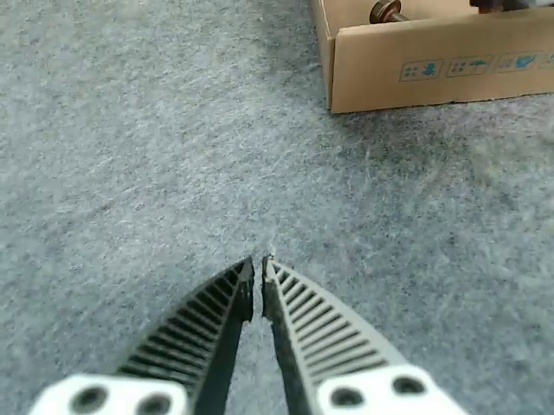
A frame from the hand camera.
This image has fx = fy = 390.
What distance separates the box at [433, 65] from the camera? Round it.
18 cm.
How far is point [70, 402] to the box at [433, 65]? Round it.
19 cm.
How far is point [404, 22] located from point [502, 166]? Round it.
8 cm.
